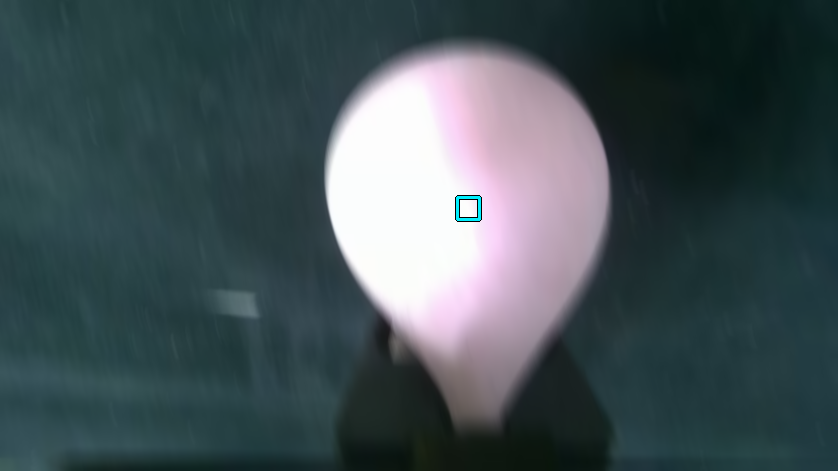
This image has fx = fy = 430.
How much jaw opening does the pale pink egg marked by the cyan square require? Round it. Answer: Approx. 6 cm
